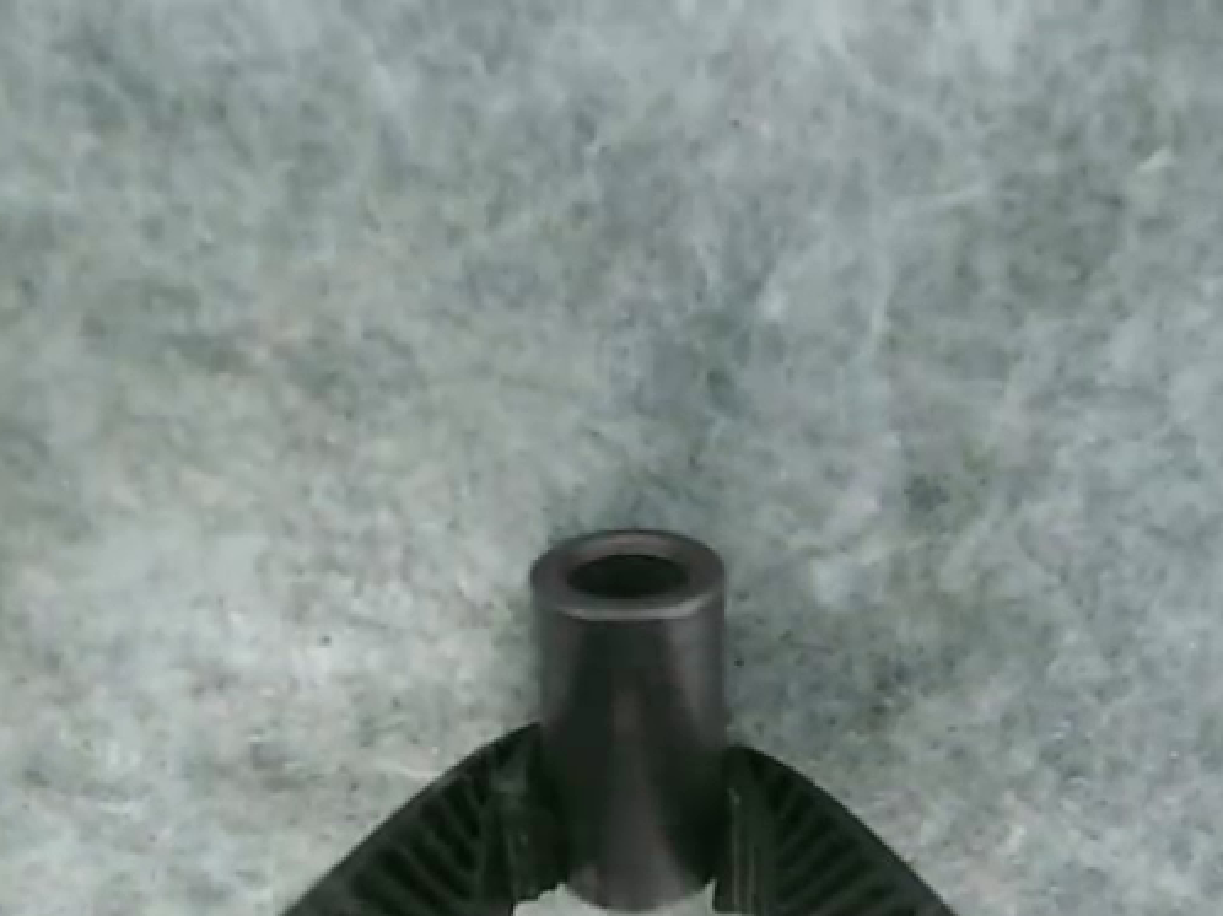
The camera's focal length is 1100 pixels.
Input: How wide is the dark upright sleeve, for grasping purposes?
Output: 19mm.
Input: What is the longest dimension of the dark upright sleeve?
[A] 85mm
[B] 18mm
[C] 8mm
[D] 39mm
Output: [D] 39mm
